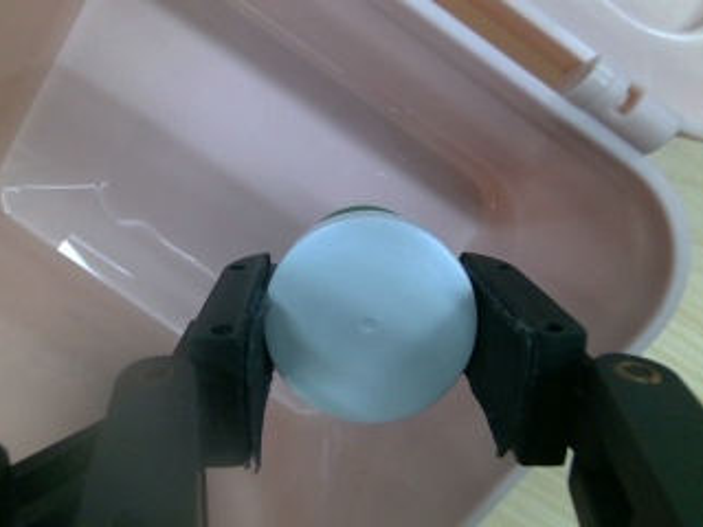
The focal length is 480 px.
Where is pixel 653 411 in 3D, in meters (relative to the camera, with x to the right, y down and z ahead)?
(0.039, 0.019, 0.063)

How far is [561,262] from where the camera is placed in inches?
5.78

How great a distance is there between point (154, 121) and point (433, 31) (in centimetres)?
16.6

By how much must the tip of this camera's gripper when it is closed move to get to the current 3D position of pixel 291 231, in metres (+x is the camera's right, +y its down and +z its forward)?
(-0.031, -0.022, 0.113)

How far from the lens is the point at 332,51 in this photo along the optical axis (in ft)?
0.681

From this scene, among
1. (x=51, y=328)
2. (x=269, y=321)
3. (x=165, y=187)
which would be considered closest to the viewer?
(x=269, y=321)

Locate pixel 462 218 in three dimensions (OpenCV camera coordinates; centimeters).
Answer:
(5.1, -2.1, 22.4)

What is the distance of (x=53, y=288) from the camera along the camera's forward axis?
20.5 cm

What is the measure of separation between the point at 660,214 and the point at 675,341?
174 mm

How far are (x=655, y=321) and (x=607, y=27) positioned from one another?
0.067 meters

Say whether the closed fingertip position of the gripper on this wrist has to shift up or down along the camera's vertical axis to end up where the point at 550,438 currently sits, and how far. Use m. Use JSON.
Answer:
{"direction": "down", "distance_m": 0.022}

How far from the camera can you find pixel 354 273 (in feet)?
0.288

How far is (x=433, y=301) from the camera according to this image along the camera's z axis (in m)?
0.089

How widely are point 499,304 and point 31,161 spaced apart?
0.231 metres

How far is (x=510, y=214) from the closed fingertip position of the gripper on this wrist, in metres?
0.121

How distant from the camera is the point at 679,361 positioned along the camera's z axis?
0.787ft

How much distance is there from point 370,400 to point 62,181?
20.5 centimetres

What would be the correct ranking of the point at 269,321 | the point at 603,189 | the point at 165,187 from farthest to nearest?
the point at 165,187 → the point at 603,189 → the point at 269,321

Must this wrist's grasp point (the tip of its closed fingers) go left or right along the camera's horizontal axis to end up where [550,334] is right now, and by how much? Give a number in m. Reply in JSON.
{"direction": "right", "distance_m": 0.028}

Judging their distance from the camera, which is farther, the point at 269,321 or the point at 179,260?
the point at 179,260

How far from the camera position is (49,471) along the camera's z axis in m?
0.058

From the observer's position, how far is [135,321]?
226 mm

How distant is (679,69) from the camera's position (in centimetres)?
11.3

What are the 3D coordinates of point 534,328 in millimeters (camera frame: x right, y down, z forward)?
(28, 10, 76)

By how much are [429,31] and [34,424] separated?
0.158m

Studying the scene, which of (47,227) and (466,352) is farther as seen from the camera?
(47,227)
